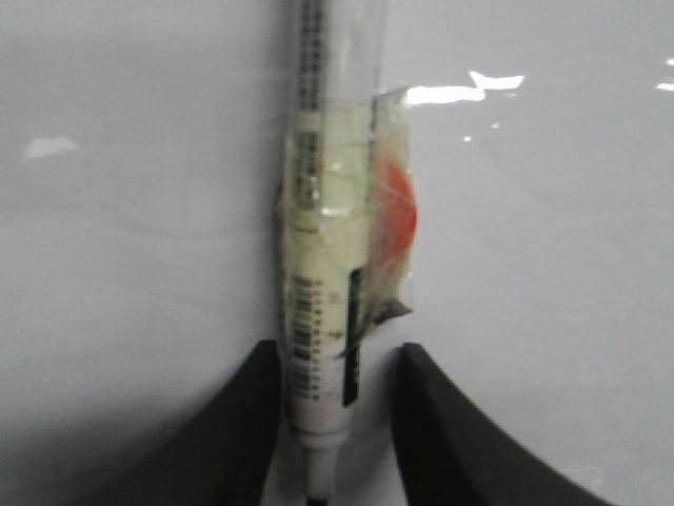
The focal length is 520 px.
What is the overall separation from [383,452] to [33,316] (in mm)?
86

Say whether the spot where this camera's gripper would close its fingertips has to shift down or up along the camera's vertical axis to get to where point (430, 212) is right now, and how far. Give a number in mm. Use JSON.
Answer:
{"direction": "up", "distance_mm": 37}

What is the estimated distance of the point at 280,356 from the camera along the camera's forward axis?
0.12m

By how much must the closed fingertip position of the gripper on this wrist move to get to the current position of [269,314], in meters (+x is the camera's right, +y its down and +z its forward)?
(-0.015, -0.014, 0.001)

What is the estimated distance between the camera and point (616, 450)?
0.435 feet

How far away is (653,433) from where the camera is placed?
0.13m

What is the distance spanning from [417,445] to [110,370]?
7.0 cm

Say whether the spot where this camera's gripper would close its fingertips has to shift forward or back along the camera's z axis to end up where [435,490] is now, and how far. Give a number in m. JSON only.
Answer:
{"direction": "back", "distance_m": 0.037}

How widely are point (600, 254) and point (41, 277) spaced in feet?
0.40

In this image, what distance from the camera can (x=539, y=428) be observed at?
129 millimetres

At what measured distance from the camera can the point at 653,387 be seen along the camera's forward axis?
0.13m

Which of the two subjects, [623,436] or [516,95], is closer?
[516,95]

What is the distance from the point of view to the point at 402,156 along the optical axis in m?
0.11

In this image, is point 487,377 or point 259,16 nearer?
point 259,16

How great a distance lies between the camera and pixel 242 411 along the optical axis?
0.273ft

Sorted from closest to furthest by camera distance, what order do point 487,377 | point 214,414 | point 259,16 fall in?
point 214,414 < point 259,16 < point 487,377

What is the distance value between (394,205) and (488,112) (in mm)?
30

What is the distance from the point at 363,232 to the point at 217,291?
0.136ft

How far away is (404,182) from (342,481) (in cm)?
7.6

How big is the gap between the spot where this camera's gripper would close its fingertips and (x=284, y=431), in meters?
0.02

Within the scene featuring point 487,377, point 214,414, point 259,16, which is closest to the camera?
point 214,414

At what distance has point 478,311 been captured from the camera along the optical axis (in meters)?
0.12

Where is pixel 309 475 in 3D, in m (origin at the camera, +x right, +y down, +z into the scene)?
(-0.006, 0.049, 0.105)

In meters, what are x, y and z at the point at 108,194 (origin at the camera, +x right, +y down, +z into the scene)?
(-0.047, -0.008, 0.108)

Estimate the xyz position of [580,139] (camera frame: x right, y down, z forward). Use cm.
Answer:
(5.2, -2.0, 11.3)

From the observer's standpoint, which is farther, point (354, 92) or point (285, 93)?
point (285, 93)

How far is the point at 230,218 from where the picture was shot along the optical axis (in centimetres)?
11.1
